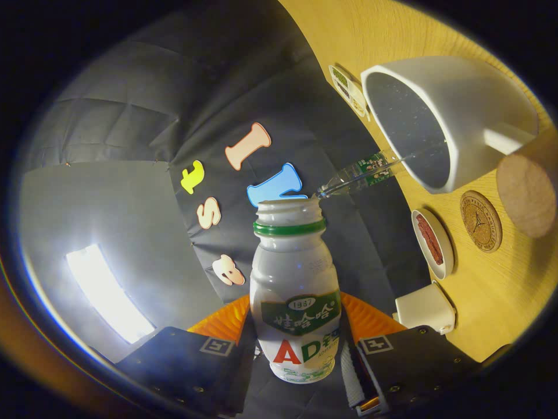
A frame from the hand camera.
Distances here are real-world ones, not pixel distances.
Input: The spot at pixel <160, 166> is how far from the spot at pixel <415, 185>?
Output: ~156.9 centimeters
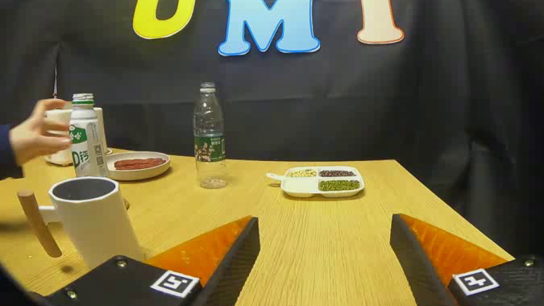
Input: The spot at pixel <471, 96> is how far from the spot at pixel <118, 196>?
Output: ~92.8 centimeters
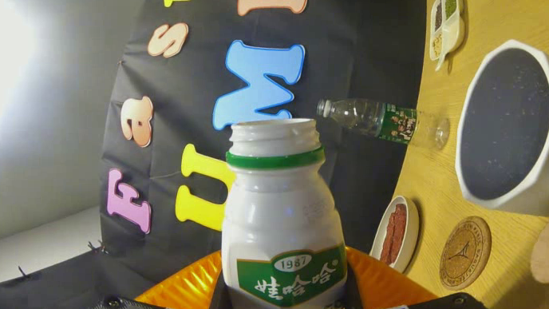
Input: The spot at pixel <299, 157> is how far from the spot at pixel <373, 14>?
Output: ~85.5 centimeters
